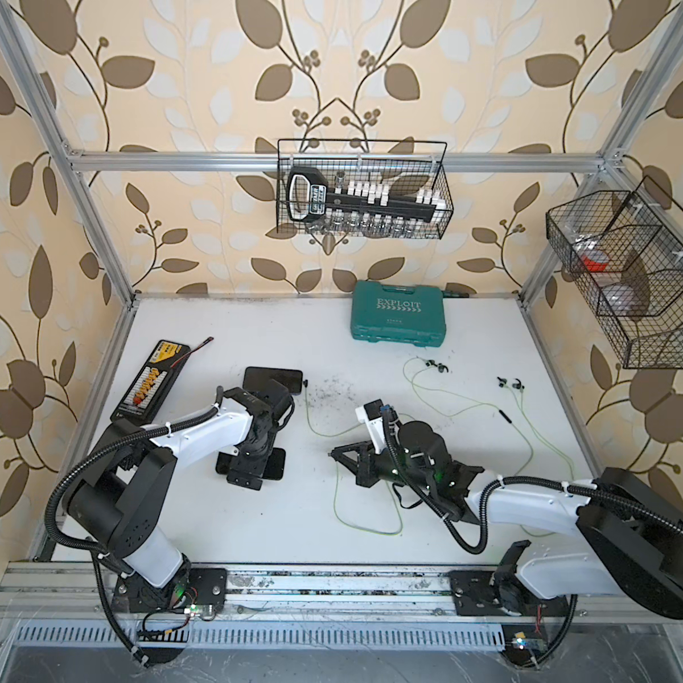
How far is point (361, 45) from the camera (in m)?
0.779
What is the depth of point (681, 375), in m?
0.776
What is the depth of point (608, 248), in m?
0.896
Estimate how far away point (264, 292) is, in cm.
126.1
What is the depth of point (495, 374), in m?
1.070
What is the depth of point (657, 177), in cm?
79.6
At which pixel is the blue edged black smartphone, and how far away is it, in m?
(287, 378), 1.069 m
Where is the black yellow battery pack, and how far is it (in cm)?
(140, 404), 95.8 cm
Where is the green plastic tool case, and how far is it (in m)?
(380, 311), 1.141 m
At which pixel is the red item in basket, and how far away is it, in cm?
(593, 260), 82.4 cm
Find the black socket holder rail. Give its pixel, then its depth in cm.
(308, 196), 86.0 cm
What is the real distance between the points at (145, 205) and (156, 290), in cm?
29.7
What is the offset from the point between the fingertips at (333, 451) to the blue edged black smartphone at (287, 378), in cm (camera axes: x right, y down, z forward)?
-9.8, -12.1, 24.0
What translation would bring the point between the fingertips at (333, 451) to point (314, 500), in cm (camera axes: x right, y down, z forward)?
-3.6, 11.2, 4.0
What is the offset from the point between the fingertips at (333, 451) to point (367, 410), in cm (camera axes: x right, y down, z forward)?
5.9, -9.2, -6.3
